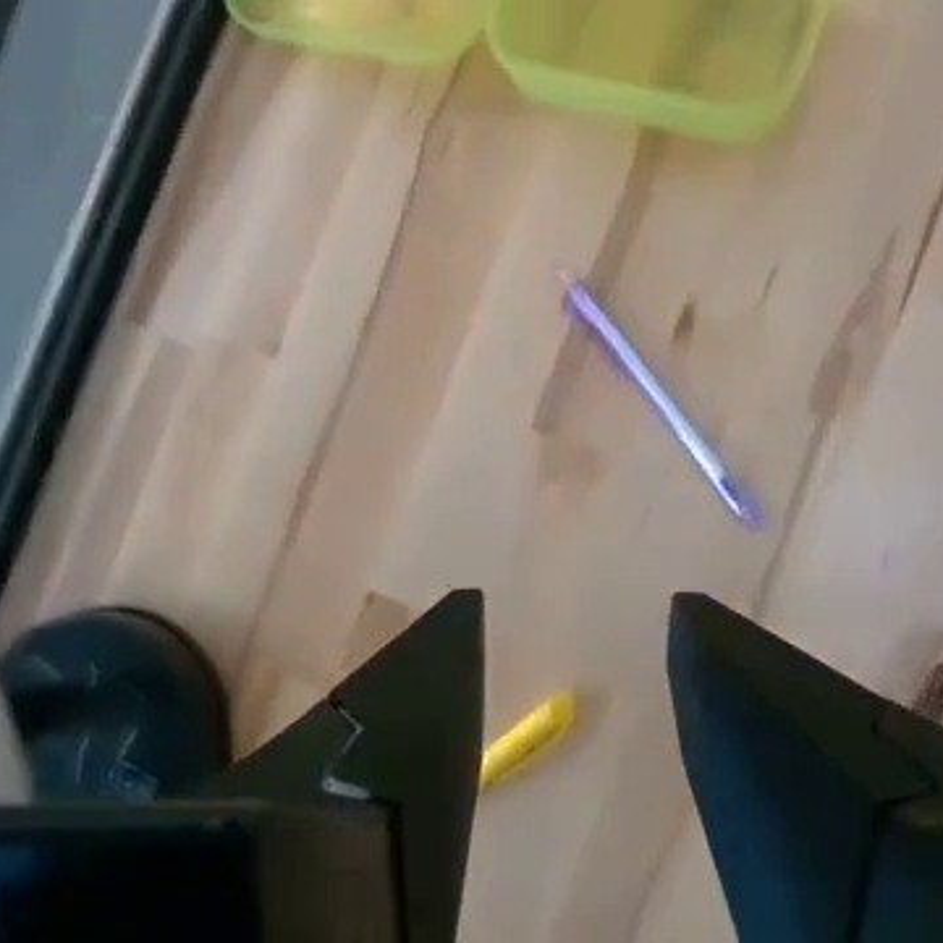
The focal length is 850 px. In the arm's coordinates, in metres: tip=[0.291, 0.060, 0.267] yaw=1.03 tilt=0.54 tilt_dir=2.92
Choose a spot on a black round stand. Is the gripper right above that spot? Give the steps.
Black round stand: pixel (106, 687)
Where the gripper would land: (640, 622)
Error right in the picture ~ -0.243 m
Error up in the picture ~ -0.029 m
Picture right, in the arm's axes = (cos(yaw), sin(yaw)) = (cos(1.03), sin(1.03)) = (0.515, 0.857)
Picture up, in the arm's axes = (-sin(yaw), cos(yaw)) = (-0.857, 0.515)
Move = error right * picture right + error up * picture up = -0.243 * (0.515, 0.857) + (-0.029) * (-0.857, 0.515) = (-0.100, -0.223) m
New position = tip + move = (0.291, 0.060) + (-0.100, -0.223) = (0.191, -0.163) m
Length of the move = sqrt((-0.100)**2 + (-0.223)**2) = 0.244 m
Lined up (within 0.02 m)? 0.244 >= 0.02, so no
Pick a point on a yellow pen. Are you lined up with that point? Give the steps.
Yellow pen: pixel (525, 742)
Where the gripper would land: (640, 622)
Error right in the picture ~ -0.050 m
Error up in the picture ~ -0.051 m
Picture right, in the arm's axes = (cos(yaw), sin(yaw)) = (cos(1.03), sin(1.03)) = (0.515, 0.857)
Picture up, in the arm's axes = (-sin(yaw), cos(yaw)) = (-0.857, 0.515)
Move = error right * picture right + error up * picture up = -0.050 * (0.515, 0.857) + (-0.051) * (-0.857, 0.515) = (0.018, -0.069) m
New position = tip + move = (0.291, 0.060) + (0.018, -0.069) = (0.309, -0.009) m
Length of the move = sqrt(0.018**2 + (-0.069)**2) = 0.071 m
Lined up (within 0.02 m)? 0.071 >= 0.02, so no
